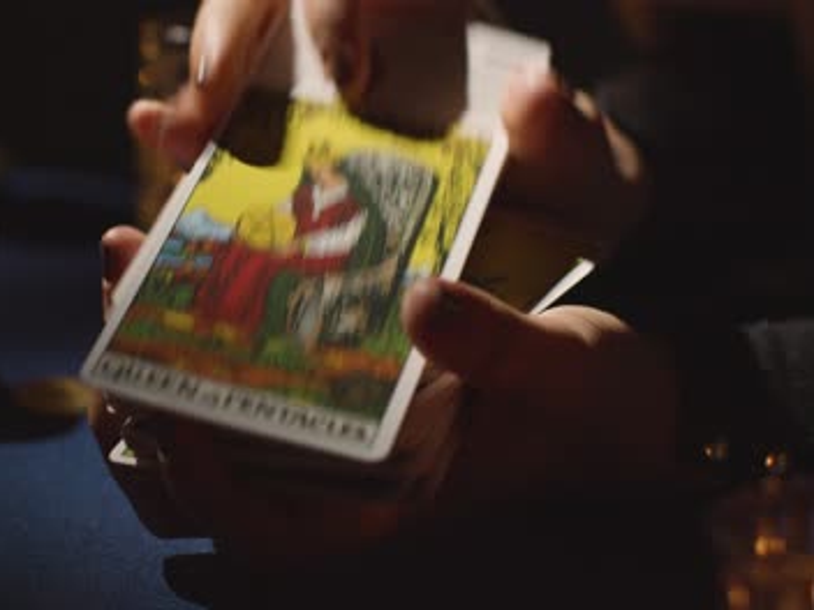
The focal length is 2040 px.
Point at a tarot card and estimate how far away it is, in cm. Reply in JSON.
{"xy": [297, 280], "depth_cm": 42.9}
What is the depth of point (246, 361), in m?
0.414
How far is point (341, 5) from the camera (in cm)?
45.8
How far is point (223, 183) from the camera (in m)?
0.453
